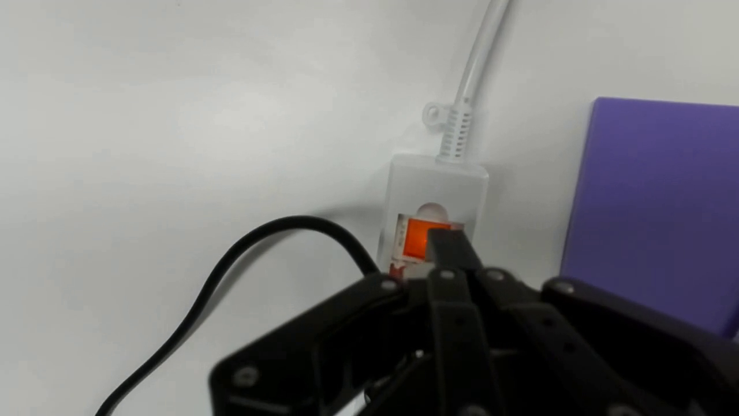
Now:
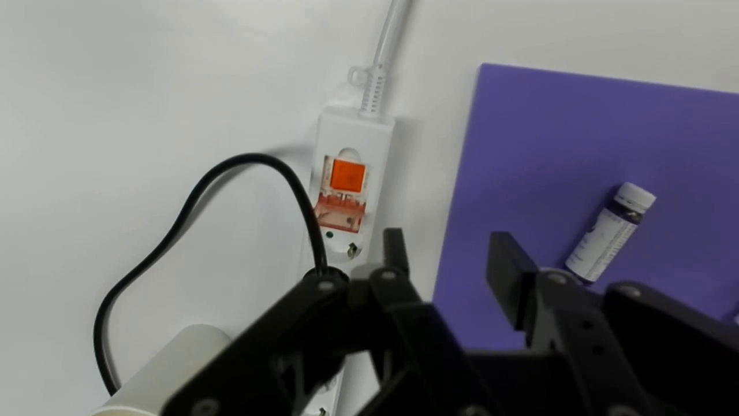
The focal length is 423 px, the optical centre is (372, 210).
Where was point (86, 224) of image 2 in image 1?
[81, 312]
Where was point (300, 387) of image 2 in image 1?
on the gripper
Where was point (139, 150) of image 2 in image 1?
[153, 216]
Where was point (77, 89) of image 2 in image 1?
[83, 144]
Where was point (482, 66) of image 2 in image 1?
[598, 100]
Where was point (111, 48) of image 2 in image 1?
[128, 93]
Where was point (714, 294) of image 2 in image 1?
out of view
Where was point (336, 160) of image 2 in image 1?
[412, 221]
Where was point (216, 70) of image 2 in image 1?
[254, 115]
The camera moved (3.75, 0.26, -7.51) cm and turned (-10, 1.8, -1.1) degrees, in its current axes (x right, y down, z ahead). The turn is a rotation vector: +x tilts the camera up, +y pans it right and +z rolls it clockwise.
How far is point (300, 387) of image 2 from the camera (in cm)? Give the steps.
Match in image 1: it moves with the camera, so can't triangulate
Depth by eye ≈ 10.4 cm
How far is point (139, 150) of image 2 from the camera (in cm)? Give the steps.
Match in image 1: (153, 216)
Lens distortion: small
Corrected for the turn = (153, 216) rotated by (10, -1.8, 1.1) degrees = (133, 137)
Parallax in y = 137 - 150 = -13 px
Pixels from centre = 137 - 210 = -73 px
Depth = (focal length · move down - pixels from centre · move ahead) / parallax = (423 · 0.26 - (-73) · (-7.51)) / (-13) = (109.98 - 548.23) / (-13) = -438.25 / (-13) = 33.7 cm
